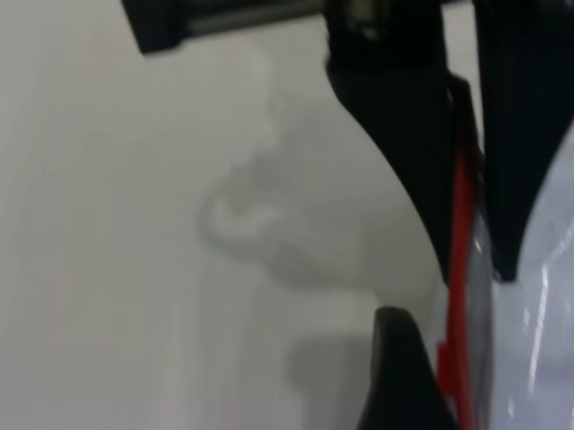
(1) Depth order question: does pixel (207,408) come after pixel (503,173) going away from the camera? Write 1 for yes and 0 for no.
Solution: 1
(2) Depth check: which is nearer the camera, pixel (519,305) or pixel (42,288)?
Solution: pixel (519,305)
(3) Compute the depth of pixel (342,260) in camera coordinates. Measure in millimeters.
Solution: 264
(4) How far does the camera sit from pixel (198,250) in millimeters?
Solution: 277
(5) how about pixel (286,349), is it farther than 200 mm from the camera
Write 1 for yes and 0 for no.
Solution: 1
